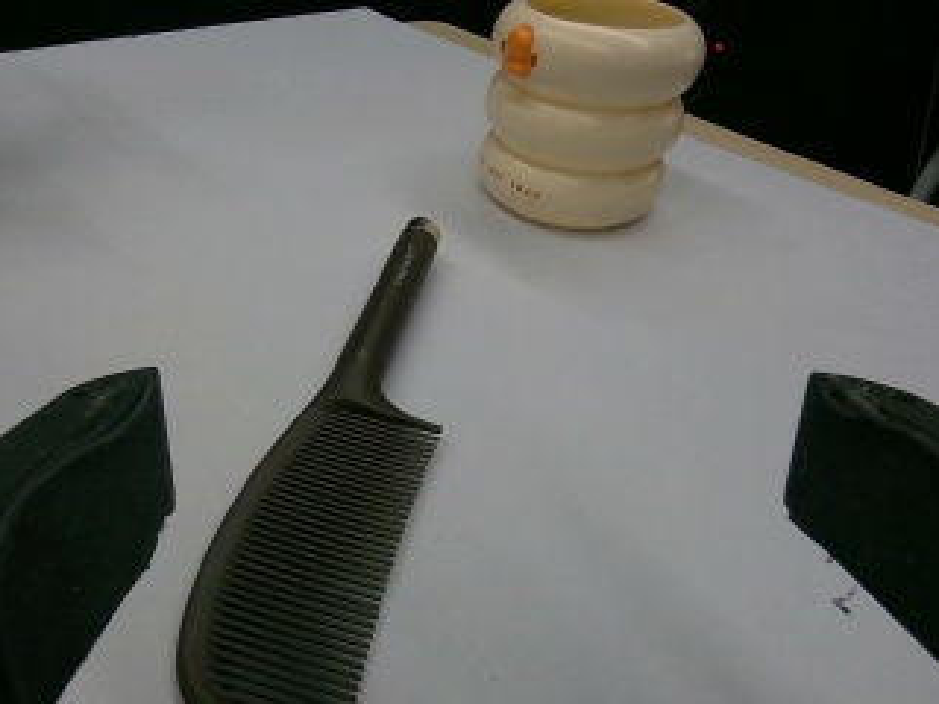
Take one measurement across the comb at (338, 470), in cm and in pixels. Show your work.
Real span ≈ 4.8 cm
Opposite edges: (270, 449), (415, 494)
Apparent span = sqrt((415 - 270)^2 + (494 - 449)^2) = 152 px
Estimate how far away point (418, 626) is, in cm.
17.5
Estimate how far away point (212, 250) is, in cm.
30.7
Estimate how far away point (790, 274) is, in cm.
32.0
